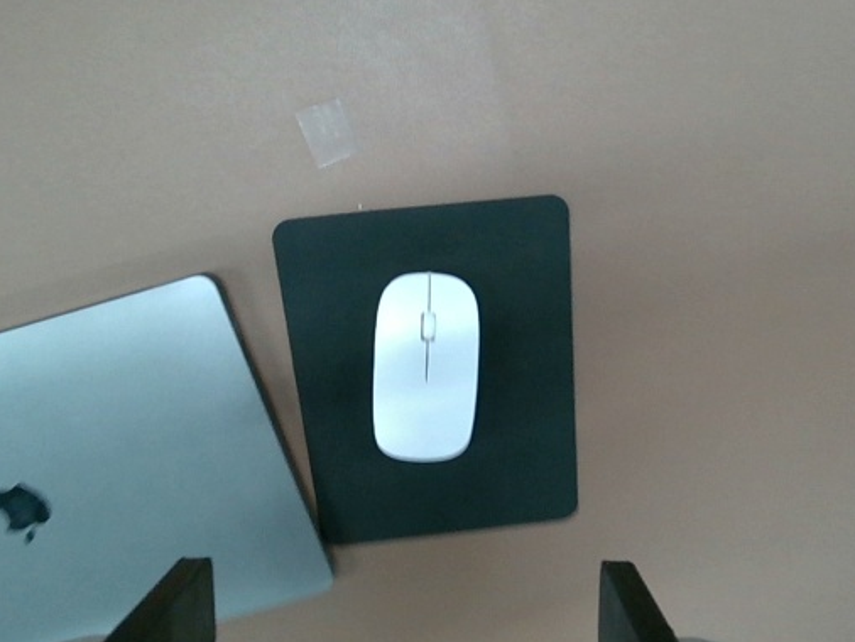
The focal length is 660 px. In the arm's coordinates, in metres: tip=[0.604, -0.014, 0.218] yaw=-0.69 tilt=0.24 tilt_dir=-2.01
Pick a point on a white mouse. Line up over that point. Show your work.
White mouse: at (428, 311)
Going straight down, the gripper lands at: (407, 321)
Error right in the picture ≈ 0.011 m
Error up in the picture ≈ 0.005 m
Picture right, in the arm's axes = (cos(yaw), sin(yaw)) = (cos(-0.69), sin(-0.69)) = (0.771, -0.637)
Picture up, in the arm's axes = (-sin(yaw), cos(yaw)) = (0.637, 0.771)
Move = error right · picture right + error up · picture up = 0.011 · (0.771, -0.637) + 0.005 · (0.637, 0.771) = (0.012, -0.003) m
Target = tip + move = (0.604, -0.014) + (0.012, -0.003) = (0.616, -0.017) m
Distance to move = √(0.012² + (-0.003)²) = 0.012 m
Lined up to begin with (within 0.02 m)? 0.012 < 0.02, so yes
